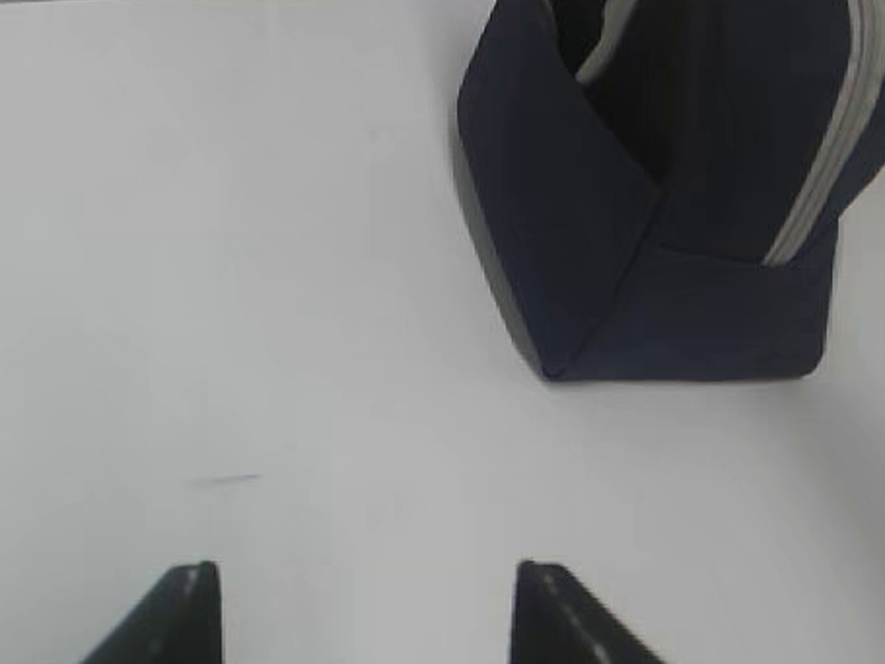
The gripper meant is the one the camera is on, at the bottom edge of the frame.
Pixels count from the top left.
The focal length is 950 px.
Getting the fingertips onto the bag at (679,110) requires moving 12.4 cm right, 4.1 cm up and 27.0 cm forward.
